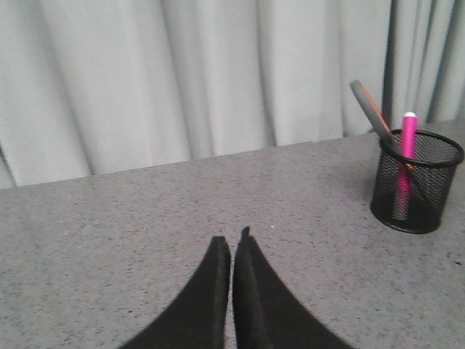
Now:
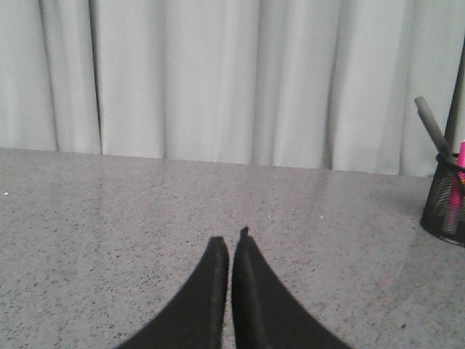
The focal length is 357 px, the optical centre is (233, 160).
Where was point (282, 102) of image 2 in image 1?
[210, 87]
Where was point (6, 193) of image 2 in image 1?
out of view
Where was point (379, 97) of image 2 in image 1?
[314, 64]
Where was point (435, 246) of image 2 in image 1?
[387, 237]
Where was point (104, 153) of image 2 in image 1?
[18, 183]
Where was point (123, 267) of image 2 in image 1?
out of view
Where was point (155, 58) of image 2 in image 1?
[46, 64]
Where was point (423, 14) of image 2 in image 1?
out of view
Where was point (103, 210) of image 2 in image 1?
[23, 282]
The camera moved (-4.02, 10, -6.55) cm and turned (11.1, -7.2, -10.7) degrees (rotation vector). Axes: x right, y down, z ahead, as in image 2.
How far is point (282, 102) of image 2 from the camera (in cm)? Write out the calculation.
Match in image 1: (210, 87)
Lens distortion: small
With the camera's turn undone = (210, 87) rotated by (-11.1, 7.2, 10.7) degrees = (262, 158)
Disparity in y = 158 − 102 = 56 px
Pixels from centre = 158 − 160 = -2 px
Depth = (focal length × move down − pixels from centre × move ahead) ÷ disparity = (357 × 10 − (-2) × (-6.55)) ÷ 56 = (3570 − 13.1) ÷ 56 = 3556.9 ÷ 56 = 63.5 cm
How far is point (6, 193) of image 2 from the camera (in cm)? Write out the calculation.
Match in image 1: out of view, so can't triangulate
Estimated depth ≈ 46.3 cm
